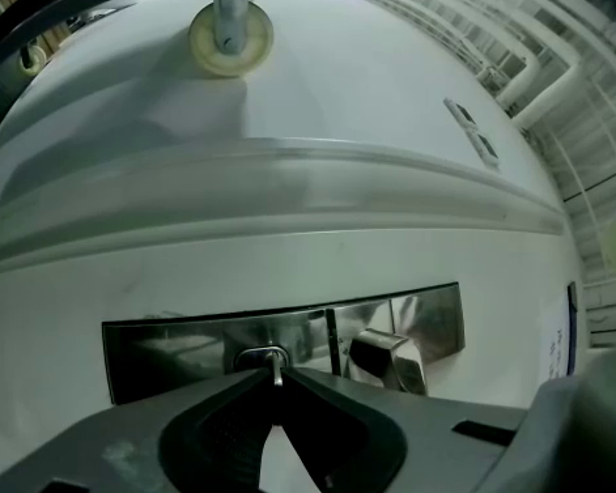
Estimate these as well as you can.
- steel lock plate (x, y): (187, 355)
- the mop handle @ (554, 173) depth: can't see any mop handle
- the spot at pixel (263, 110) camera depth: 23.2cm
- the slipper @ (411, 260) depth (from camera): not in this picture
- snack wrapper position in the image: no snack wrapper in this image
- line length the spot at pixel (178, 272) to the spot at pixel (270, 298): 7.2cm
